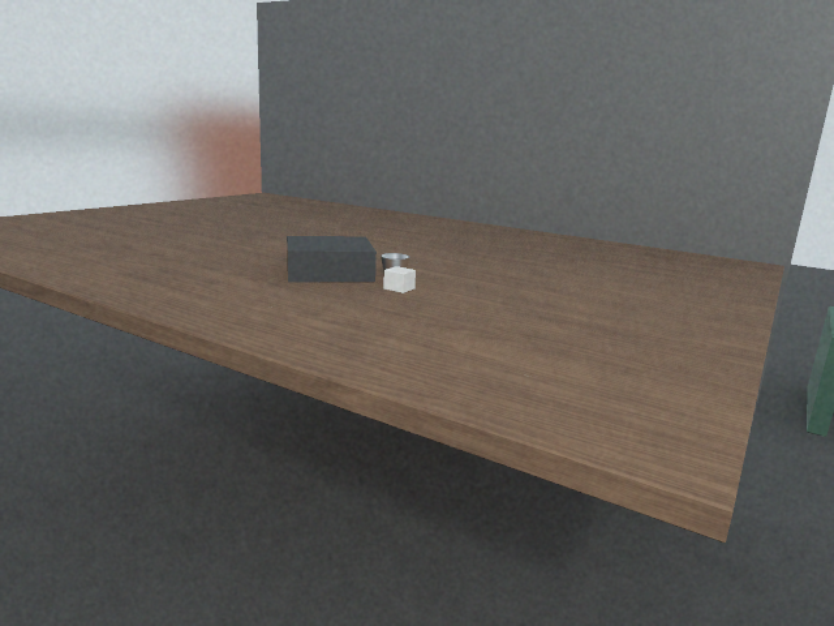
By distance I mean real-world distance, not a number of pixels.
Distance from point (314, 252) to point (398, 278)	142 millimeters
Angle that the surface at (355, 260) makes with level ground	90 deg
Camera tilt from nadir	73 deg
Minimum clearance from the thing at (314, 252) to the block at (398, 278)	36 millimeters
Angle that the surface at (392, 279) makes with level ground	89 deg
